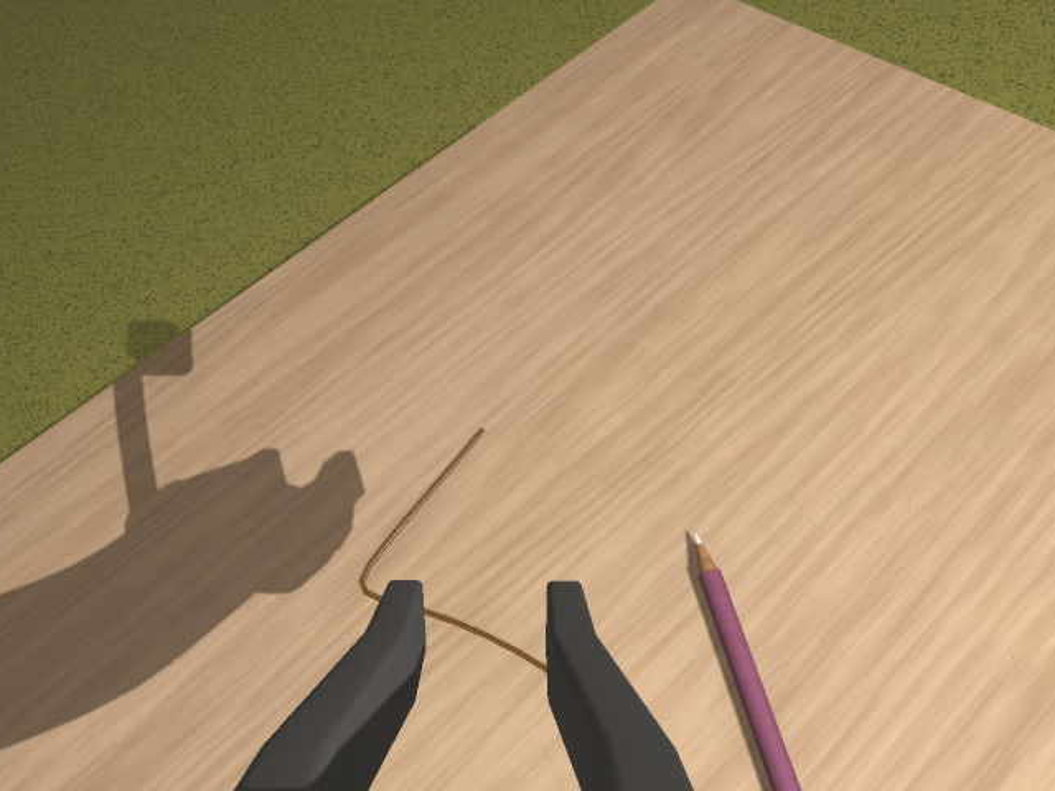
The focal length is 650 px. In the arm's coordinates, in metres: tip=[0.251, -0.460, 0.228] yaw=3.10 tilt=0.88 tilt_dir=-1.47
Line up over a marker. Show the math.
Marker: pixel (745, 676)
Where the gripper would land if lowered straight down: (569, 687)
Error right in the picture ~ 0.090 m
Error up in the picture ~ 0.003 m
Picture right, in the arm's axes = (cos(yaw), sin(yaw)) = (cos(3.10), sin(3.10)) = (-0.999, 0.042)
Picture up, in the arm's axes = (-sin(yaw), cos(yaw)) = (-0.042, -0.999)
Move = error right * picture right + error up * picture up = 0.090 * (-0.999, 0.042) + 0.003 * (-0.042, -0.999) = (-0.090, 0.001) m
New position = tip + move = (0.251, -0.460) + (-0.090, 0.001) = (0.161, -0.459) m
Length of the move = sqrt((-0.090)**2 + 0.001**2) = 0.090 m
Already lined up (within 0.02 m)? 0.090 >= 0.02, so no
